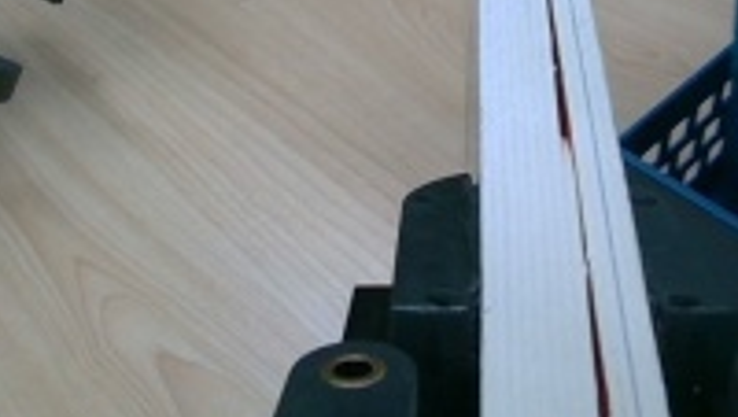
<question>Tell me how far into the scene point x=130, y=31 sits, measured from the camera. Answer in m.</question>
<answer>0.495 metres.</answer>
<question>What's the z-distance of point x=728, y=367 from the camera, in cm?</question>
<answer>7.7 centimetres.</answer>
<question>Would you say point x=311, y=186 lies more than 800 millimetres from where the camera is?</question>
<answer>No.</answer>
